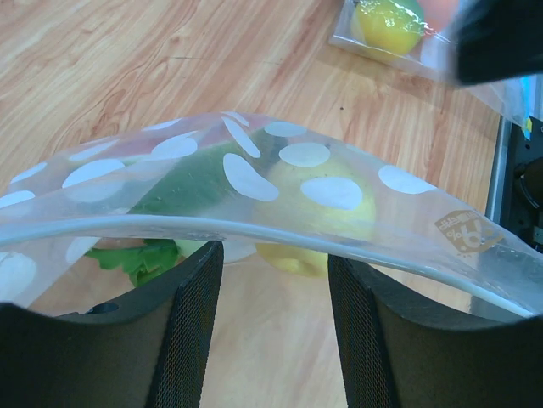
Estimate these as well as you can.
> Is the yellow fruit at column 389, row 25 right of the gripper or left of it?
Right.
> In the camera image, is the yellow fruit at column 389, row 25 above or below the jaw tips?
Above.
